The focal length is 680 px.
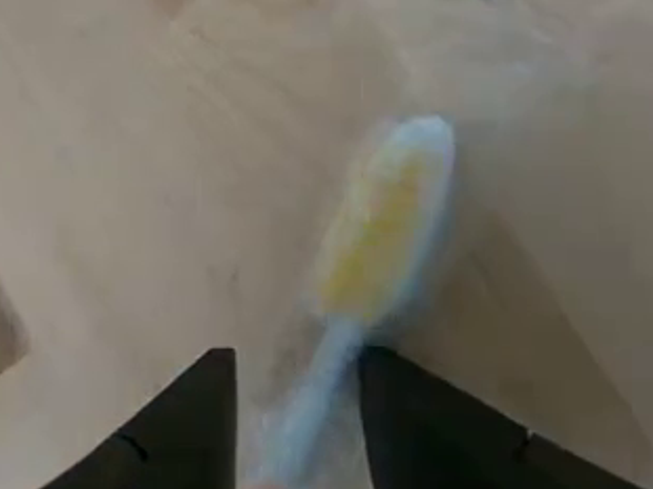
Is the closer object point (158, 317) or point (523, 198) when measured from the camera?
point (523, 198)

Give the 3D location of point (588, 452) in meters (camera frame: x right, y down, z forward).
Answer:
(0.038, 0.031, 0.104)

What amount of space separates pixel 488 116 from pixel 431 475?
0.052 m

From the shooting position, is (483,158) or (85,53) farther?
(85,53)

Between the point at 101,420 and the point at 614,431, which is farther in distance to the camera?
the point at 101,420

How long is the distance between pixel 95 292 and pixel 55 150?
0.030 meters

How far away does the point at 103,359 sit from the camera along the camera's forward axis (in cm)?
13.5

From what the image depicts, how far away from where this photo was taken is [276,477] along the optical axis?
122mm

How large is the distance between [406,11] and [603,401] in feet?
0.209

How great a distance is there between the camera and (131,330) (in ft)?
0.430

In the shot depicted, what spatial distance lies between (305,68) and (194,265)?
4.1 centimetres

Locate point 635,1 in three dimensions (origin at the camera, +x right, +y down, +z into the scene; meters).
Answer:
(0.039, -0.032, 0.095)

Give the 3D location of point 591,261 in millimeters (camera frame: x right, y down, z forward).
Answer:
(36, 2, 101)

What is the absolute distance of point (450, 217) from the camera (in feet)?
0.349

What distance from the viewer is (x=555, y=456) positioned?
0.237 ft

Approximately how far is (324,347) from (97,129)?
0.197 feet

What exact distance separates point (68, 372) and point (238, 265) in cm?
4.9

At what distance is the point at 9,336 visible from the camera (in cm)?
14.3

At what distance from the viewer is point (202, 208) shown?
121 millimetres

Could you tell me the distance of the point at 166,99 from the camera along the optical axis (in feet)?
0.396

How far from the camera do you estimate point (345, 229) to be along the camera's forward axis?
0.364 ft
